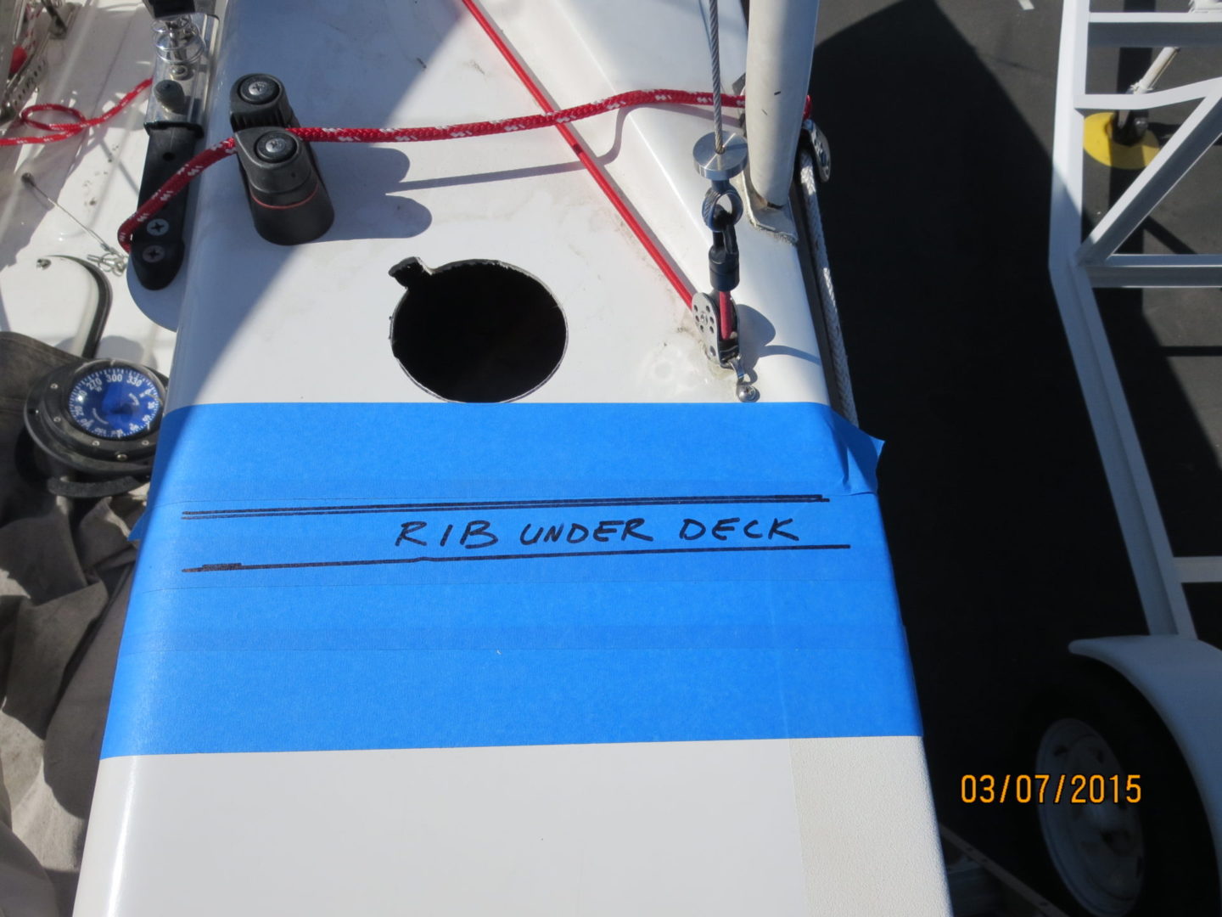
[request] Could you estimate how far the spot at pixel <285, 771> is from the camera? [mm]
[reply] 632
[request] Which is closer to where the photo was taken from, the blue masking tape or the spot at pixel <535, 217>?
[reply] blue masking tape
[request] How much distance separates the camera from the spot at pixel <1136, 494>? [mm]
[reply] 1011
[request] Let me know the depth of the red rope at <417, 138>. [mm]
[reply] 781
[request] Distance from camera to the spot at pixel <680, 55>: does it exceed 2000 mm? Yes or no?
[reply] no
